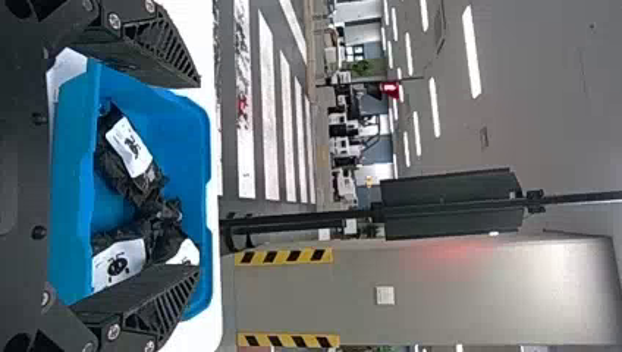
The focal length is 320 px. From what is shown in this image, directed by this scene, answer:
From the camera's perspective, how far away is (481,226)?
5.610 ft

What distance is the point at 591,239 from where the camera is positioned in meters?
2.164

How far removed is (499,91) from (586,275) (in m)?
2.310

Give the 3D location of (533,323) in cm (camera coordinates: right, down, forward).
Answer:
(149.1, 102.4, 216.7)

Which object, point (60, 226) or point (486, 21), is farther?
point (486, 21)

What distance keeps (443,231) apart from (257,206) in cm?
199.1

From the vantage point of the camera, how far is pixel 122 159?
39.0 cm

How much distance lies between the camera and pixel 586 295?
2.134m

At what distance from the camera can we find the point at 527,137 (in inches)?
125.14

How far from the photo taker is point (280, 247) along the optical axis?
2.646 m

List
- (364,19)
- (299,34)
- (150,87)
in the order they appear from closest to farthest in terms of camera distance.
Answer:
(150,87), (299,34), (364,19)

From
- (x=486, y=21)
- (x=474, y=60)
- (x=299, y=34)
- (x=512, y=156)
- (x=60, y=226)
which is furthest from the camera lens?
(x=299, y=34)

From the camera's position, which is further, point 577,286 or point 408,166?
point 408,166

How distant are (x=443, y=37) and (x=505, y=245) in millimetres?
4441

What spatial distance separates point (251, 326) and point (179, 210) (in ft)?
7.515

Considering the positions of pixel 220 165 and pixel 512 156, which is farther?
pixel 512 156

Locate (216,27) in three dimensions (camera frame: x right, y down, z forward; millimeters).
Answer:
(-811, -1202, 2579)

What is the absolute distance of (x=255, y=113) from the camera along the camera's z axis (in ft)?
11.187

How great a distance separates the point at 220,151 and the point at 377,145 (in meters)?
6.075

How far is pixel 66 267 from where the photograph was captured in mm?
299

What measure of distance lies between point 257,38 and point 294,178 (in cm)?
210.0

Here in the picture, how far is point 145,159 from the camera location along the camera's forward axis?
424 millimetres

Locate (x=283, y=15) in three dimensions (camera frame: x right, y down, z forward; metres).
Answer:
(-0.515, -2.554, 5.082)
